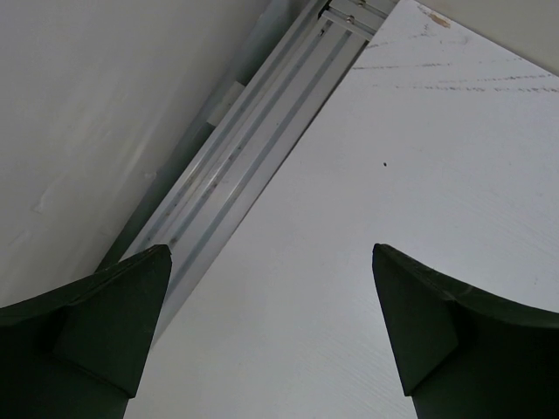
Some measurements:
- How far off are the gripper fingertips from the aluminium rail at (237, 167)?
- The gap between the jaw tips and the aluminium rail at (237, 167) is about 11.1 inches.
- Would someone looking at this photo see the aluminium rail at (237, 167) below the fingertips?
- No.
